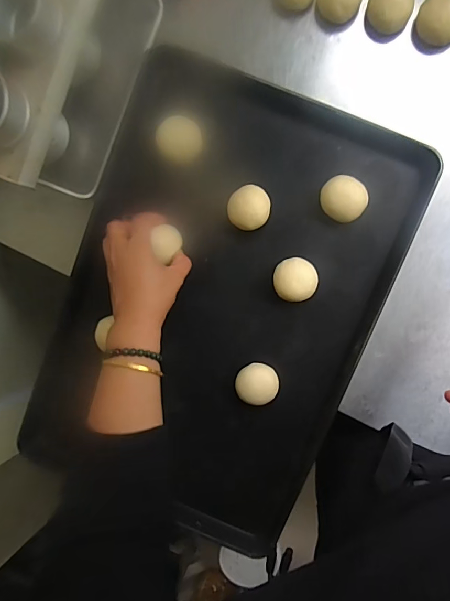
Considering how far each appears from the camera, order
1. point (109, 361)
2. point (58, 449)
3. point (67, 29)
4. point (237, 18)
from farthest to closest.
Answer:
point (58, 449) → point (237, 18) → point (67, 29) → point (109, 361)

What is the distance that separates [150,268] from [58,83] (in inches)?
9.44

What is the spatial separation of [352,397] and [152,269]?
320mm

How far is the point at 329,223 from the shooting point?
0.527 metres

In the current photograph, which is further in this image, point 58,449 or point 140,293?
point 58,449

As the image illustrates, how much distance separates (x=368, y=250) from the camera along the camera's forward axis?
1.691ft

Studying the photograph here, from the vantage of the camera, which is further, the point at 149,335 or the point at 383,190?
the point at 383,190

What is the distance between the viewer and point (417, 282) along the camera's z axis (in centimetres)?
51.1

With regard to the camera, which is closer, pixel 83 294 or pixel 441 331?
pixel 441 331

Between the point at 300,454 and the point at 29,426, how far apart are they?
1.295 ft

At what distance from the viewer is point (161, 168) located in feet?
1.822

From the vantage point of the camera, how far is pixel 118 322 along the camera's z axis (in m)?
0.458

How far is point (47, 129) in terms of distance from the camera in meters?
0.502

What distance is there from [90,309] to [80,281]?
0.042 metres

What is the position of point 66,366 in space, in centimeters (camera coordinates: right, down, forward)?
(-22.7, 9.7, 59.6)

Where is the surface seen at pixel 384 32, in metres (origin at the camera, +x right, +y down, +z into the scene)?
(0.202, -0.335, 0.495)

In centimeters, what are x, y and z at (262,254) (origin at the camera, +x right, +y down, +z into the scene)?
(5.3, -6.4, 55.2)

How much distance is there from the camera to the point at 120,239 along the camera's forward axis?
0.494 meters

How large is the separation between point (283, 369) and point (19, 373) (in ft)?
2.120

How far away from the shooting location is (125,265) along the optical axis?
478 millimetres

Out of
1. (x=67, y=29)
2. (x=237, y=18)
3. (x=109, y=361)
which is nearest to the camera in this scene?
(x=109, y=361)

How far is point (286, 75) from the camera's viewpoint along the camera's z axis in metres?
0.525

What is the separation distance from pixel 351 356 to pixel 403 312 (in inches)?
3.67
